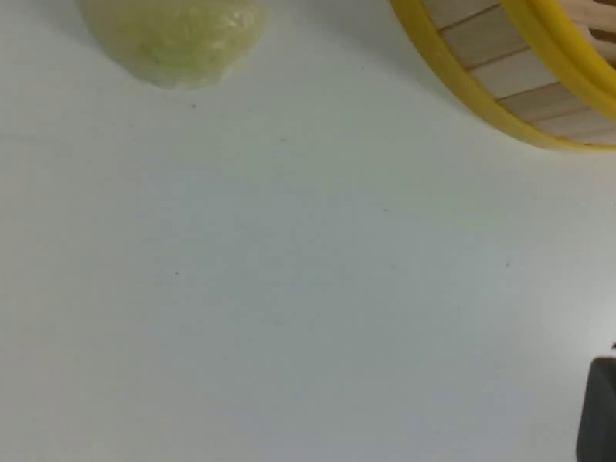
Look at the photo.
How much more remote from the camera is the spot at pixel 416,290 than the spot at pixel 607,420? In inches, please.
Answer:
7.2
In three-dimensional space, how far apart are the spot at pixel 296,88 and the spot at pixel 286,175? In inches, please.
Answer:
1.3
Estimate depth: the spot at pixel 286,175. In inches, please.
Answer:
10.1
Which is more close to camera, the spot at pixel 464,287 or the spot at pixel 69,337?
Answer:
spot at pixel 69,337
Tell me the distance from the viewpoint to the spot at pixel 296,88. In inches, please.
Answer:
10.2
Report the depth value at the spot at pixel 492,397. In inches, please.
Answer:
11.7
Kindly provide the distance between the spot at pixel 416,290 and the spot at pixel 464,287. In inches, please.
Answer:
1.0
